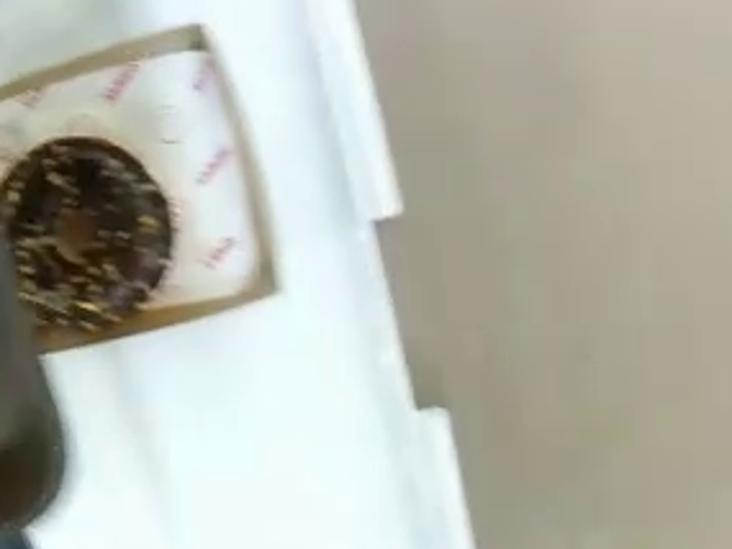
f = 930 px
> For this image, determine the depth of the surface at 150,144. Roughly is fine.
43 centimetres
> Report the depth value at the surface at 535,168. Roughly is fine.
44 centimetres
> For the log: distance between the surface at 466,391 and the surface at 494,244? Roughly is fine.
8 centimetres
> The surface at 150,144 and the surface at 476,509: distance? Roughly is fine.
26 centimetres
